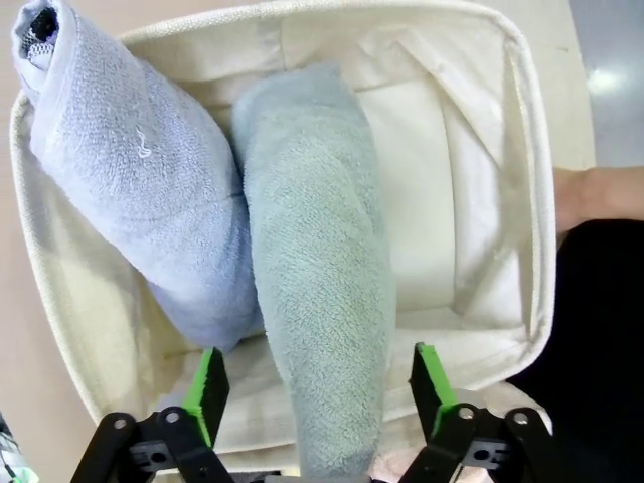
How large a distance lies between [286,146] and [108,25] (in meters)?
0.23

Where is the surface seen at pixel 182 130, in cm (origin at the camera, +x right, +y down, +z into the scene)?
(-6.4, -5.5, 15.3)

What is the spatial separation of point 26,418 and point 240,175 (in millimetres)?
409

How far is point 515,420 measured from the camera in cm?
8.5

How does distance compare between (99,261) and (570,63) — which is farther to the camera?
(570,63)

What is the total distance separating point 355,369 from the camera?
127 mm

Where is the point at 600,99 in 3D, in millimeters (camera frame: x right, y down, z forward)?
(1217, -660, 1163)

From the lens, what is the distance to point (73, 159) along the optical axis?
10.6 cm

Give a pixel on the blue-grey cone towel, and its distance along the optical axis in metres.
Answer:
(320, 273), 0.146 metres

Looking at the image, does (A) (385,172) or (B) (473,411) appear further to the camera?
(A) (385,172)

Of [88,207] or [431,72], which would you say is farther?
[431,72]

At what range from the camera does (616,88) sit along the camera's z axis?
115.6cm

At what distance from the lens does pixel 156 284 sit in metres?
0.20

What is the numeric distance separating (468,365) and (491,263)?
8.7cm

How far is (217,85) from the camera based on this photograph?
0.21 metres

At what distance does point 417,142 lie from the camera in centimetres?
27.1

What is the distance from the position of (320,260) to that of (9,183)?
32.5 cm

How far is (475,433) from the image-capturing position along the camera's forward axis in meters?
0.09
